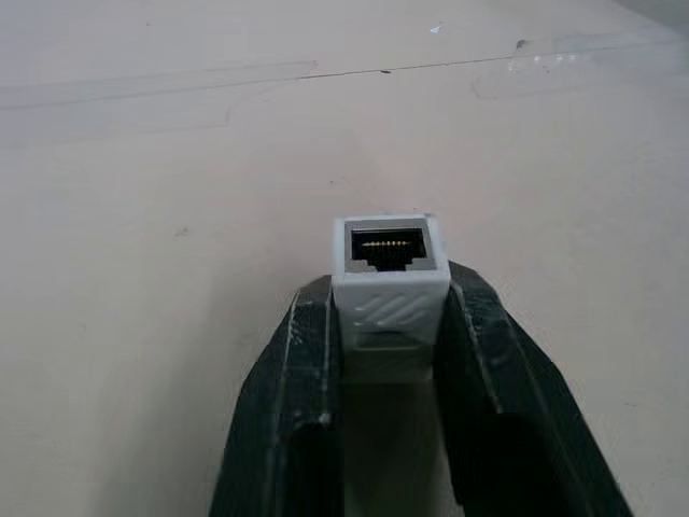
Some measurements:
Q: As seen in the photo, which lies farther from the camera: the point at (524, 87) or the point at (230, 326)? Use a full sentence.
A: For the point at (524, 87) versus the point at (230, 326), the deeper object is the point at (524, 87).
Q: How far is the white coupler at (391, 275) to the point at (97, 340), in m? Use a full sentence.
A: The distance from the white coupler at (391, 275) to the point at (97, 340) is 0.077 m.
Q: Looking at this photo, what's the depth of the white coupler at (391, 275), in m? Use a full sentence.
A: In this image, the depth of the white coupler at (391, 275) is roughly 0.075 m.
Q: From the camera, how far is the point at (305, 386), in m? Use a full sentence.
A: The point at (305, 386) lies at roughly 0.062 m from the camera.
Q: Which is farther out, the point at (573, 344) or the point at (273, 73)? Use a full sentence.
A: Of the point at (573, 344) and the point at (273, 73), the camera is farther from the point at (273, 73).
